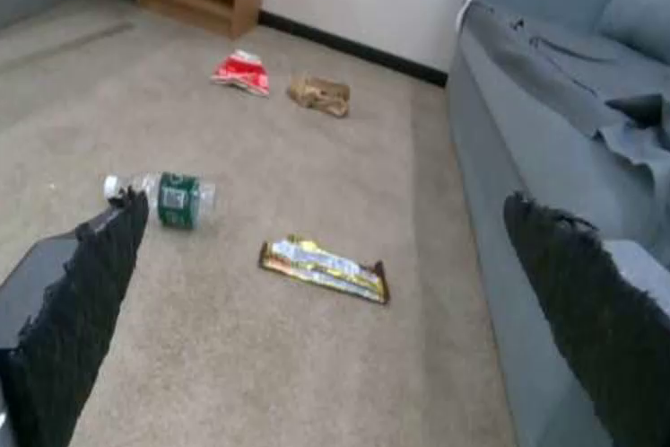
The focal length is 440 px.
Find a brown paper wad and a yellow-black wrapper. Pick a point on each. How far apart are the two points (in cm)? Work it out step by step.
Brown paper wad: at (319, 94), depth ≈ 126.0 cm
Yellow-black wrapper: at (324, 268), depth ≈ 71.5 cm
Difference in the image plane ≈ 32.1 cm
Depth difference = 126.0 - 71.5 = 54.5 cm
Total distance = √(difference in the image plane² + depth difference²) = √(32.1² + 54.5²) = 63.3 cm
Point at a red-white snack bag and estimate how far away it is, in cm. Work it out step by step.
Pixel: (241, 73)
Opposite edges: (221, 64), (268, 78)
Size in pixels = √((268 - 221)² + (78 - 64)²) = 49 px
Actual size ≈ 14.1 cm
Depth = focal length × actual size / size in pixels = 440 × 14.1 / 49 = 126.6 cm
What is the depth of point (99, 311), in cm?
9.4
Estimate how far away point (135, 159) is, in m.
0.83
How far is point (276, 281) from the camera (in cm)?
67.2
